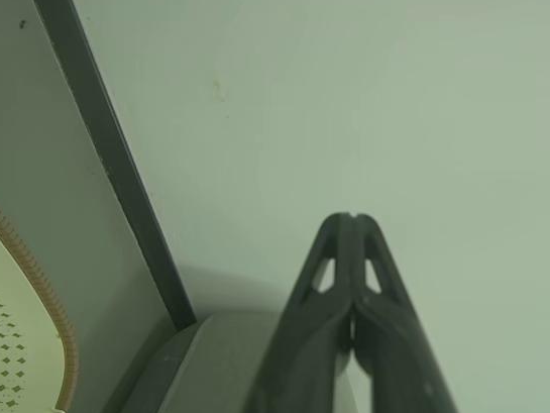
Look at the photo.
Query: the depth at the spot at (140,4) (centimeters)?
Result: The spot at (140,4) sits about 61.1 cm away.
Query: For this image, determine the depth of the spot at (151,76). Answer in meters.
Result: Roughly 0.656 m from the viewpoint.
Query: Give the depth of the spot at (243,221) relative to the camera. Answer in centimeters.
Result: Looks like 74.8 cm.
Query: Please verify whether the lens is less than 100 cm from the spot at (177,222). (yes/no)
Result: Yes.
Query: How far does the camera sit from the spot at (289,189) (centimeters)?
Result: Roughly 70.5 cm from the viewpoint.
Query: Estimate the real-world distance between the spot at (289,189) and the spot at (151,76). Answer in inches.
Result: Just about 9.1 in.
